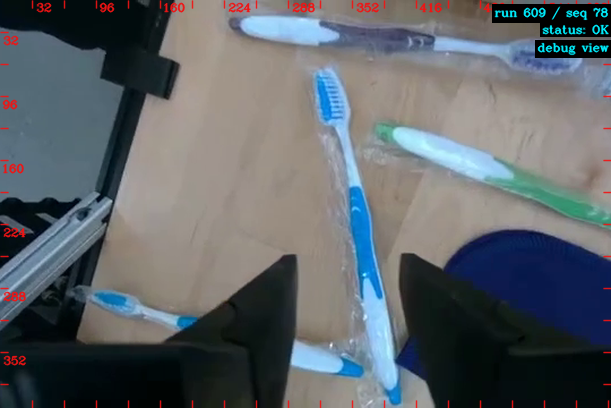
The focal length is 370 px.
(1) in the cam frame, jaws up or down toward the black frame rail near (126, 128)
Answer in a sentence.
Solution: Pointing the TCP at the black frame rail near (126, 128) means moving it in the image up.
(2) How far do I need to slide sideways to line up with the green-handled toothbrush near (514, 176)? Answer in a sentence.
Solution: Centering the tool tip on the green-handled toothbrush near (514, 176) calls for a sideways translation of 0.09 metres right.
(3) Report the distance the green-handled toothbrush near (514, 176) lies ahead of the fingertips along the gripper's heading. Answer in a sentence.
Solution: The forward offset of the green-handled toothbrush near (514, 176) from the gripper's fingertips along the gripper's axis is 0.08 metres.
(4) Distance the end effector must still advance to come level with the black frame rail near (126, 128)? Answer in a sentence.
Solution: The axial distance from the jaws to the black frame rail near (126, 128) is 0.16 metres.
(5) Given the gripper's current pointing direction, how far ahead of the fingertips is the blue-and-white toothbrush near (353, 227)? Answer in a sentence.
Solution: The axial distance from the jaws to the blue-and-white toothbrush near (353, 227) is 0.09 metres.
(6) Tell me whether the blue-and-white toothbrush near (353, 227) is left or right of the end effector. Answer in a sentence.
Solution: Horizontally, the blue-and-white toothbrush near (353, 227) is offset from the gripper to the right.
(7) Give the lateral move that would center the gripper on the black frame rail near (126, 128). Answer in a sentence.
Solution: The side-to-side move that centers the gripper on the black frame rail near (126, 128) is 0.14 metres left.
